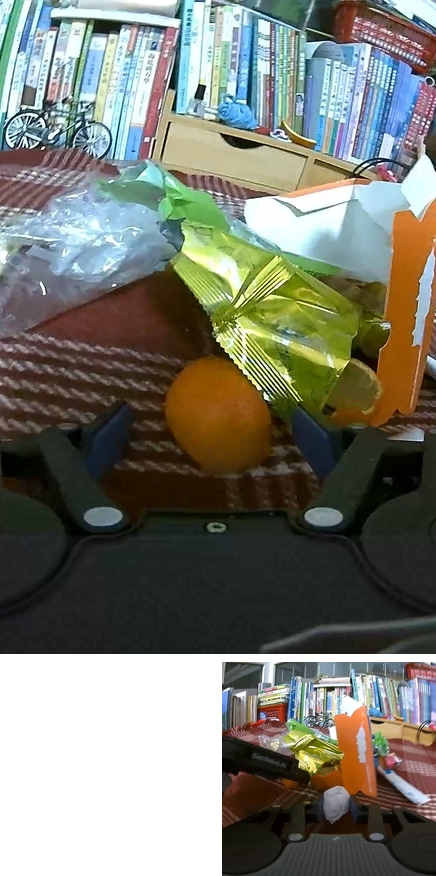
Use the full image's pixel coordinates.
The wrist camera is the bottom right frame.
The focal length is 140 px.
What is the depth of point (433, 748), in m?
0.467
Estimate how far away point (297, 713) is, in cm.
72.1
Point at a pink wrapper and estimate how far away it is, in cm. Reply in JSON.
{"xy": [391, 760], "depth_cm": 27.4}
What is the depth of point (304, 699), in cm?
69.3
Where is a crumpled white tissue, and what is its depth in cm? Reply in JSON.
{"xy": [336, 803], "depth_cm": 11.8}
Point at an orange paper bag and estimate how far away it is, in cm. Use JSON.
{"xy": [357, 754], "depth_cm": 20.2}
